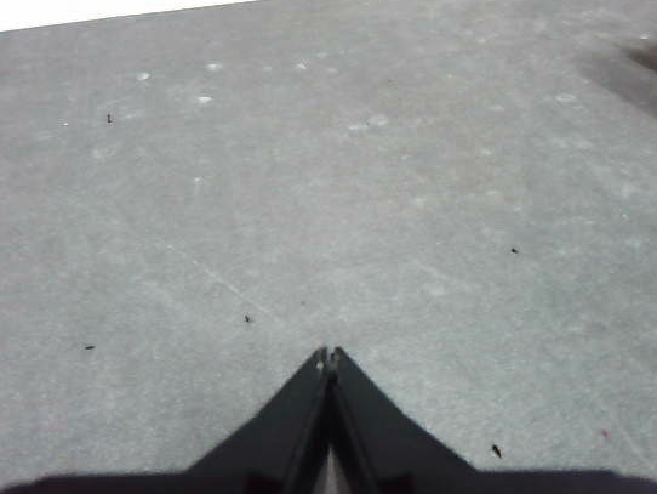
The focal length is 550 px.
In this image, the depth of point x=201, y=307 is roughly 27.3 centimeters.
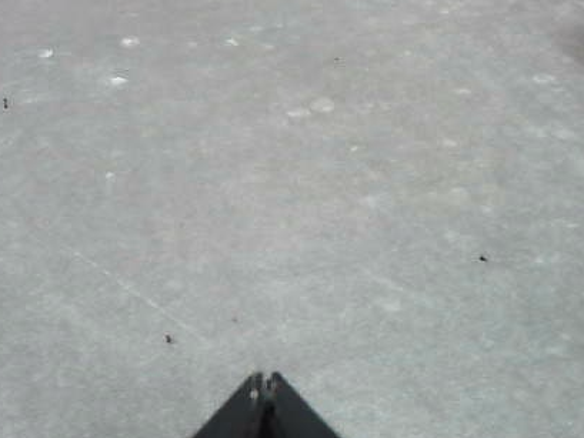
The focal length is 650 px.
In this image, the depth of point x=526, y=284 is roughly 28.7 centimeters.
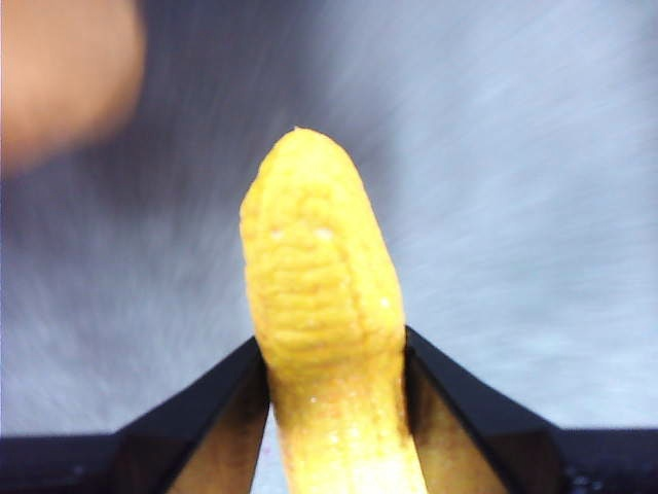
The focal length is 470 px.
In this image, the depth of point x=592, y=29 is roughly 22.2 centimeters.
